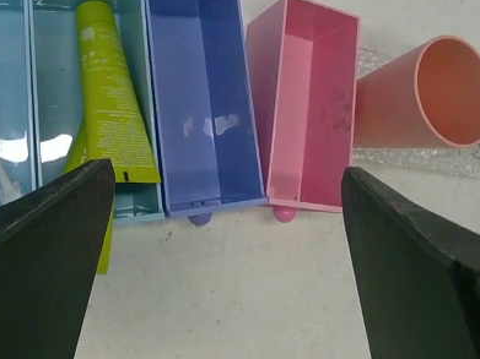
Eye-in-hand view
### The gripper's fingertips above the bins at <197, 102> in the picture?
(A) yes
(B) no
(B)

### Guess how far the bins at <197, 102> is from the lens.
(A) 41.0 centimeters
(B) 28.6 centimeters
(A)

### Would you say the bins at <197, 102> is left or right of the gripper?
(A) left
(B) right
(A)

